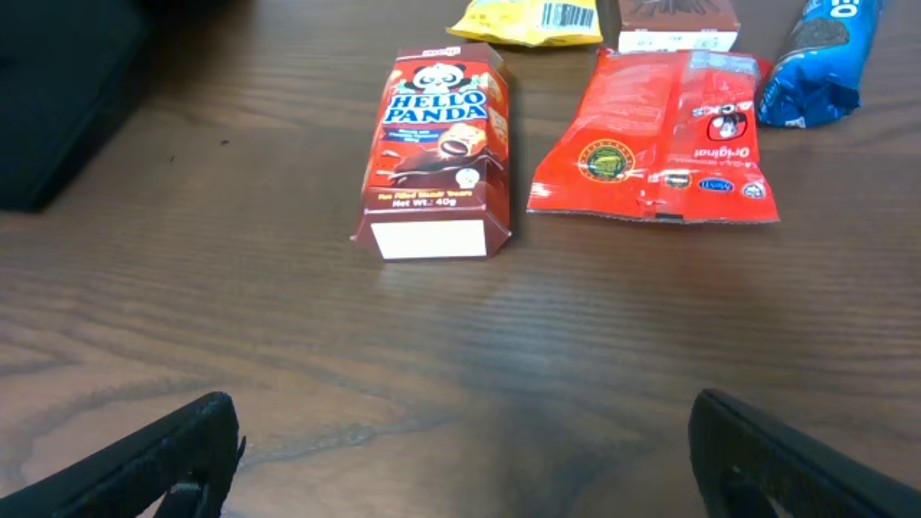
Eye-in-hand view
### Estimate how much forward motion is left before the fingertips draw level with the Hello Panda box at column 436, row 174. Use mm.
approx. 145 millimeters

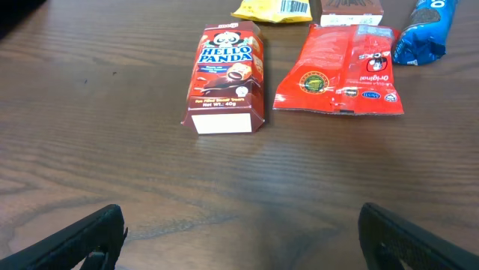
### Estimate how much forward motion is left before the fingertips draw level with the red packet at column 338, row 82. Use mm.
approx. 159 millimeters

